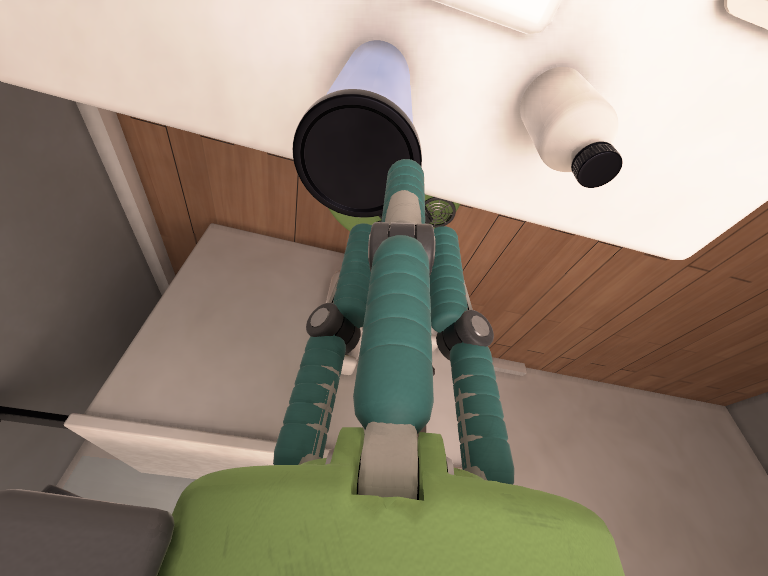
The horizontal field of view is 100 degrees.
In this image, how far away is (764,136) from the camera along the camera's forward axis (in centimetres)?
32.0

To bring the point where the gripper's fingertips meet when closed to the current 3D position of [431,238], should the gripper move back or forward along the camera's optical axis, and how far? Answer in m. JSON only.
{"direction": "back", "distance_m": 0.052}

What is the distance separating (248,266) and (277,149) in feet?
4.110

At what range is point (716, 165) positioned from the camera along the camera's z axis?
34.5cm

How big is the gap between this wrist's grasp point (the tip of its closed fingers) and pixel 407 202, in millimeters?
35

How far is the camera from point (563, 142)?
24.2 cm

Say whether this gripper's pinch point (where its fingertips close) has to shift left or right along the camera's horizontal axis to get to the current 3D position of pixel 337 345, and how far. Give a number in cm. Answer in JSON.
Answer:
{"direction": "left", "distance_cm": 2.3}

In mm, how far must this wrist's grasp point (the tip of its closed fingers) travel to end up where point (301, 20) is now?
265

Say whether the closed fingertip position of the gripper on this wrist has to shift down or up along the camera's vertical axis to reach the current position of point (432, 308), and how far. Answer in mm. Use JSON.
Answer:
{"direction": "down", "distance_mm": 29}

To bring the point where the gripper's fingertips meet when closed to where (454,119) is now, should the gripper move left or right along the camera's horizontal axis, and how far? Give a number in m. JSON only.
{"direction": "right", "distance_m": 0.064}

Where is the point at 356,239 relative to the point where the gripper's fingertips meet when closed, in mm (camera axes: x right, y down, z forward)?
(-19, 1, 4)

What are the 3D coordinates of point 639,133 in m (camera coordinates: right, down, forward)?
(0.257, -0.156, 0.326)

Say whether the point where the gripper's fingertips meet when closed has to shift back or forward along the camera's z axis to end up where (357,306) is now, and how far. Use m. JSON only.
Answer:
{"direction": "back", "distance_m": 0.017}

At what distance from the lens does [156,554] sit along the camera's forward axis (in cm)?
4.0

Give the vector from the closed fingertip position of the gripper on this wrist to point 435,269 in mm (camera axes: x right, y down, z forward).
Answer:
(12, 14, -5)

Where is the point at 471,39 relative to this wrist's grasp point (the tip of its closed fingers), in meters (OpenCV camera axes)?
(0.067, -0.192, 0.147)

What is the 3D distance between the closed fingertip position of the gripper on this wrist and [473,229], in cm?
150.2

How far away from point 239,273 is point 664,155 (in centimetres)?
148.1

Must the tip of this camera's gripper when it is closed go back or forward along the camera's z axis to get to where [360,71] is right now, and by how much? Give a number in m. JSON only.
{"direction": "forward", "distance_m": 0.084}

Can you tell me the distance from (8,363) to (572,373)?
3.150m
